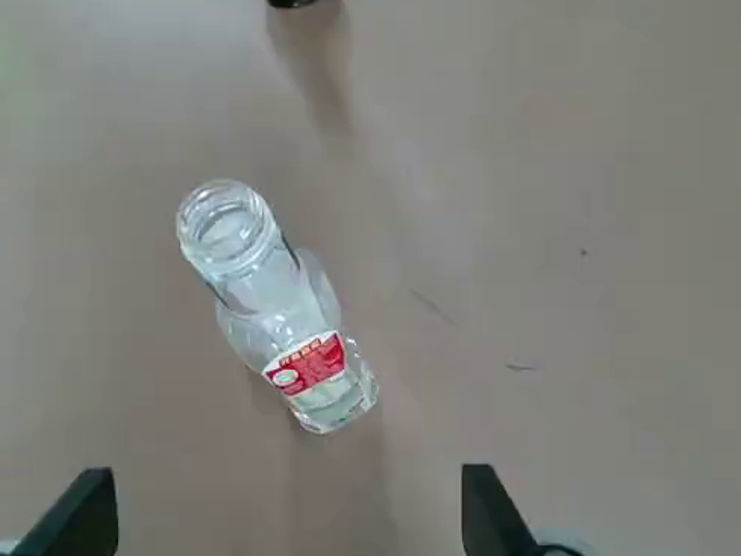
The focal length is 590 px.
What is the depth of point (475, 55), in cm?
55.6
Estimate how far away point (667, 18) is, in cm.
52.1
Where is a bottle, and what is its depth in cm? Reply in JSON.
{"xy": [279, 312], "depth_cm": 27.6}
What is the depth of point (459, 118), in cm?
51.4
